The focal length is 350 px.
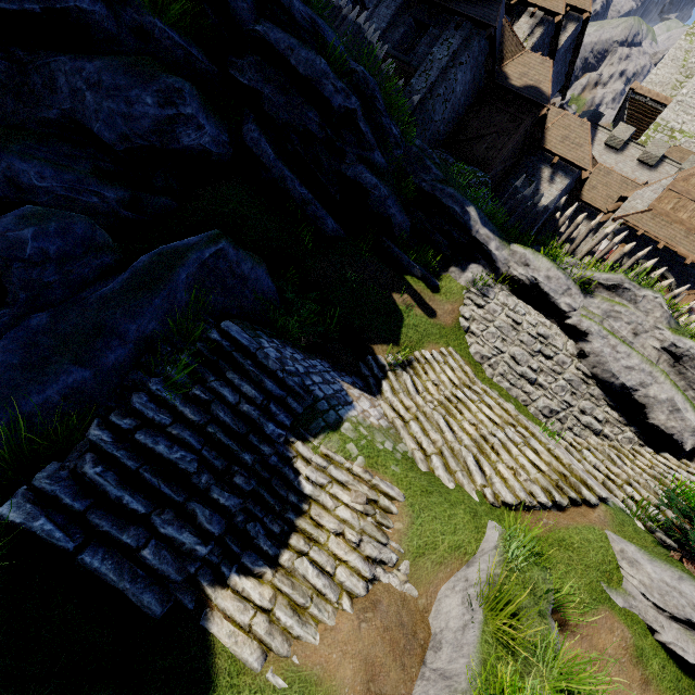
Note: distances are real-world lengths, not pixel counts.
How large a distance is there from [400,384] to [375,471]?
11.7 ft

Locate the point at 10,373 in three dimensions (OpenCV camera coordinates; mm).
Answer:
(-4423, 335, 4559)

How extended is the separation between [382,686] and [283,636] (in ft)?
4.29

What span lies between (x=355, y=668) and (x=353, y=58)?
13.1 meters

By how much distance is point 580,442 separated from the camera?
35.9 feet

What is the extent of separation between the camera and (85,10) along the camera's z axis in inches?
264

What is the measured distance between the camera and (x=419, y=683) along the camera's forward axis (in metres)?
4.29

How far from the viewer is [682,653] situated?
196 inches

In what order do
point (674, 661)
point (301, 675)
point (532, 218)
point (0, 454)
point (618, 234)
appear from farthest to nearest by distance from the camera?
point (618, 234), point (532, 218), point (674, 661), point (0, 454), point (301, 675)

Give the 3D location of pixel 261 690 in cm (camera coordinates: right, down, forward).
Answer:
(-97, 386, 392)

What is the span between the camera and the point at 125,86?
707 centimetres

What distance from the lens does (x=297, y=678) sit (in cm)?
405

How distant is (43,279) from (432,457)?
7.40 meters

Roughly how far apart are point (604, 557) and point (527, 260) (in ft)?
28.8

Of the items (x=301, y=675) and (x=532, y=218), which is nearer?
(x=301, y=675)

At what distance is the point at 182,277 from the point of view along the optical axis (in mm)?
6160

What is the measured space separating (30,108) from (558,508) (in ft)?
43.7

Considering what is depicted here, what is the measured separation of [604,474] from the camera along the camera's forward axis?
30.0 ft

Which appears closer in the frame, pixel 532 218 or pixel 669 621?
pixel 669 621

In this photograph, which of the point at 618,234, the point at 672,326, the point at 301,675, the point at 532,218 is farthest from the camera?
the point at 618,234

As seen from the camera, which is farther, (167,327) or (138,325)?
(167,327)

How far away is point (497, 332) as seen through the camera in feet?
38.3

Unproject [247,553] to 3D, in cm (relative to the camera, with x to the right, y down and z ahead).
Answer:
(-140, 287, 485)
